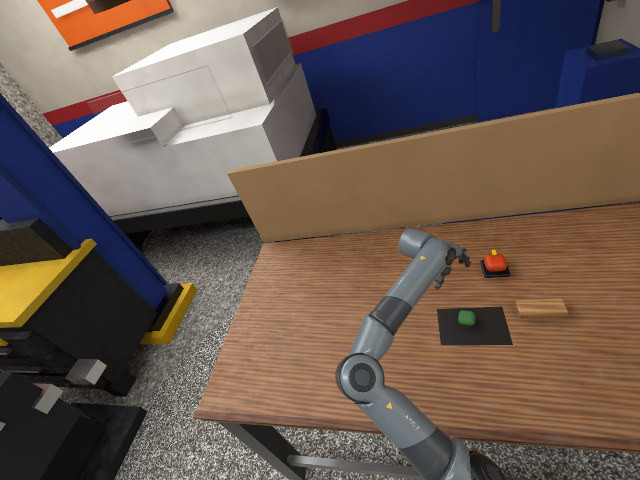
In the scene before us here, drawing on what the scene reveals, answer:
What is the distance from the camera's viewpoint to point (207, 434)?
209.3 cm

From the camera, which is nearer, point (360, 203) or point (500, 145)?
point (500, 145)

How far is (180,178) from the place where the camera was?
2926mm

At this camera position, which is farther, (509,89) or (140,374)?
(509,89)

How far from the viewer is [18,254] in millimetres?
2232

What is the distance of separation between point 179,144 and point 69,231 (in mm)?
1002

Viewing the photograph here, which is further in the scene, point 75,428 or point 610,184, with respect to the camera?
point 75,428

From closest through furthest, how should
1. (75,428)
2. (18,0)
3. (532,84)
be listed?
(75,428)
(532,84)
(18,0)

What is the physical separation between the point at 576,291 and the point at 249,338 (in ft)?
4.013

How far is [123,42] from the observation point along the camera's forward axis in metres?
3.969

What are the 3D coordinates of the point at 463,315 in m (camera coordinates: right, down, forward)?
(0.499, 0.263, 1.169)

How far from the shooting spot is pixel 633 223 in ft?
4.212

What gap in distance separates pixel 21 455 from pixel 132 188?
2128 mm

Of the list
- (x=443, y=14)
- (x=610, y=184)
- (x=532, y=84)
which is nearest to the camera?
(x=610, y=184)

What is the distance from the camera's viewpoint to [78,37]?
3962 mm

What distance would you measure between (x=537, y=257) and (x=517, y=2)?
10.119ft

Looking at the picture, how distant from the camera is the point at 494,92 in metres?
3.676

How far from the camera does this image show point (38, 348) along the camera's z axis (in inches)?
77.63

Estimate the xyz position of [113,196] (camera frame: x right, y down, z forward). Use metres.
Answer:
(-1.971, -0.415, 3.207)

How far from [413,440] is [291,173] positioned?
3.817 ft

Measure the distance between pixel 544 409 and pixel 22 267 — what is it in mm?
2957

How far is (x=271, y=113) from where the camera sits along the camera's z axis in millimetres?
2641

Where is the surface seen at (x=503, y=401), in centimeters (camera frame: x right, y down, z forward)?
(53.1, 46.8, 97.3)
